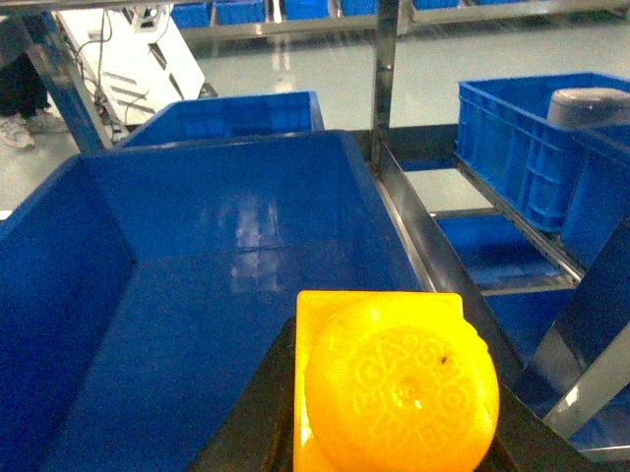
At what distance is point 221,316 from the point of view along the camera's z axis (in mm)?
489

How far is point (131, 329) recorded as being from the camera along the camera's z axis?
481 mm

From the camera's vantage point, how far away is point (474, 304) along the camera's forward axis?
1.483 feet

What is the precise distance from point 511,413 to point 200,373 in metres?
0.41

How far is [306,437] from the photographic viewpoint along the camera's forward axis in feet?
0.21

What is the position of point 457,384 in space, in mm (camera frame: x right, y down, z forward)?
(21, 22, 62)

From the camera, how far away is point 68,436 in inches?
14.85

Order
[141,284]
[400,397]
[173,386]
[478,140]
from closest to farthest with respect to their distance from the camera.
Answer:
[400,397]
[173,386]
[141,284]
[478,140]

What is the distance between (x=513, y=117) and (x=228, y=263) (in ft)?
1.69

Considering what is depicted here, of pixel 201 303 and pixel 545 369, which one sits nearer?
pixel 545 369

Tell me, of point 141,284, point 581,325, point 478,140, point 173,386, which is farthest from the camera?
point 478,140

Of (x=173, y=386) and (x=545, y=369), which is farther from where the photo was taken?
(x=173, y=386)

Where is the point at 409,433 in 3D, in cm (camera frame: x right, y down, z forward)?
(1.3, 2.8, 5.8)

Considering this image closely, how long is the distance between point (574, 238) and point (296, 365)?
60.2 centimetres

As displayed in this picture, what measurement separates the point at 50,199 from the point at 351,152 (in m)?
0.33

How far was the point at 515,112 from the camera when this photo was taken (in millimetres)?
646

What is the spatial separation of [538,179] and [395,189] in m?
0.27

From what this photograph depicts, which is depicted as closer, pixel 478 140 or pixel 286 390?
pixel 286 390

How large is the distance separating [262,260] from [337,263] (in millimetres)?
107

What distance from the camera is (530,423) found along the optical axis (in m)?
0.07

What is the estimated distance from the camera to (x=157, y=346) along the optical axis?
45.8cm

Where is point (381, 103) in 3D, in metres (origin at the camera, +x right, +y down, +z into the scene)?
(0.126, -0.311, 0.882)

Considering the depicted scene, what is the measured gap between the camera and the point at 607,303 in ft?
0.71
